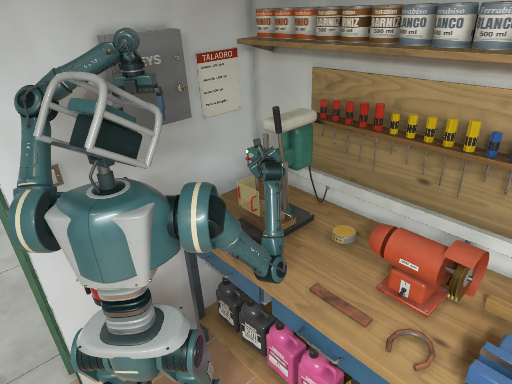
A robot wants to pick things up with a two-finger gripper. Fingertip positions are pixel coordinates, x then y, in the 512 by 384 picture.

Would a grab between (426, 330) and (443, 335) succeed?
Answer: No

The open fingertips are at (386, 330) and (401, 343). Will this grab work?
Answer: Yes

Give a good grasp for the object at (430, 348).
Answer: [[423, 350], [440, 356]]

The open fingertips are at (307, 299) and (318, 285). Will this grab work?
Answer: No

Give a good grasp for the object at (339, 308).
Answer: [[335, 310], [348, 300]]

